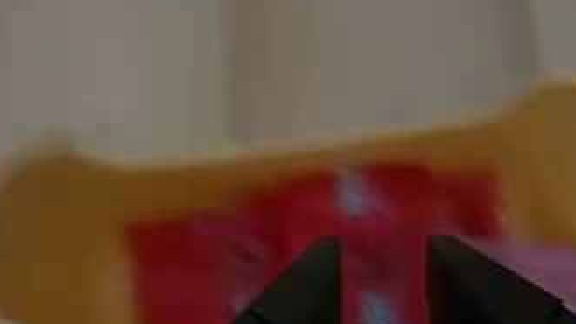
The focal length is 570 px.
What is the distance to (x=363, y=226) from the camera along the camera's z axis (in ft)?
0.695

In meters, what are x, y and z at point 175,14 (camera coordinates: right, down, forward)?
(-0.050, -0.066, 0.258)

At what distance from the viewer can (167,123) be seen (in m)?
0.249

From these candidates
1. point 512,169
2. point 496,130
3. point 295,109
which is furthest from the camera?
point 295,109

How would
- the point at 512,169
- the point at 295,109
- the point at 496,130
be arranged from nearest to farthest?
1. the point at 496,130
2. the point at 512,169
3. the point at 295,109

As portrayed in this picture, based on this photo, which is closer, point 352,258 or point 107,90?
point 352,258

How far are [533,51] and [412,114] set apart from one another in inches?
2.46

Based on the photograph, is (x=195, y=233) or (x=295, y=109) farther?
(x=295, y=109)

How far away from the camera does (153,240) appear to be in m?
0.222

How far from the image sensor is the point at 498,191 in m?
0.225

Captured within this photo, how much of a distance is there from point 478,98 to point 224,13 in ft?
0.391

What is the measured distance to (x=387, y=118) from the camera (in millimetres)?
244

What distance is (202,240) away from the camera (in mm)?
217

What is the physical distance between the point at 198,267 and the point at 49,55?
121 millimetres

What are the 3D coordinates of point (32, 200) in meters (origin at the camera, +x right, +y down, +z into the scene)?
(-0.078, 0.012, 0.178)

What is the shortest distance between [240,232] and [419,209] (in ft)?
0.226

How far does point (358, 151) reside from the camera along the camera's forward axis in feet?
0.645

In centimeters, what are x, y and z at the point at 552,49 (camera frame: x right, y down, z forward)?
(11.9, -5.0, 24.6)

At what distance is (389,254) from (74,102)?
0.150 m

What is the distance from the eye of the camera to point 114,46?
257mm

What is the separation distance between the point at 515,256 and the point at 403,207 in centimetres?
4.4

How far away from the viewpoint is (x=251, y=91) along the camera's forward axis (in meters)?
0.250
